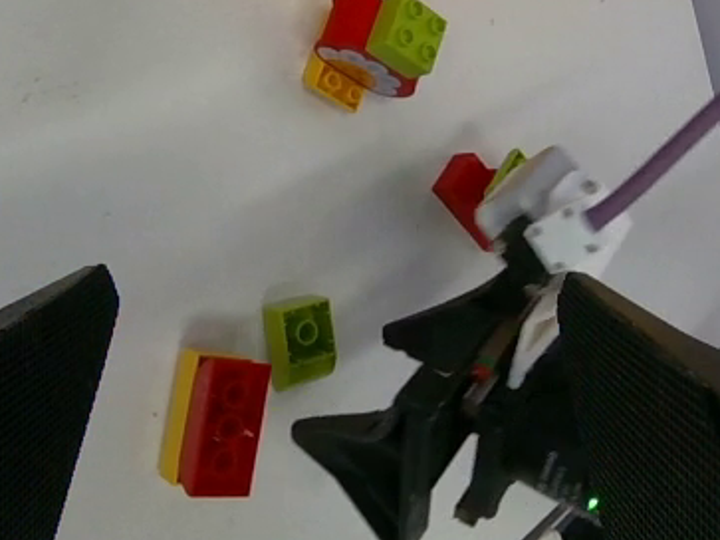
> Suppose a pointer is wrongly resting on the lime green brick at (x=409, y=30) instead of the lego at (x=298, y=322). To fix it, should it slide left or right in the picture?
left
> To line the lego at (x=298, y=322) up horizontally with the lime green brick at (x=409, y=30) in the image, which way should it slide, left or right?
right
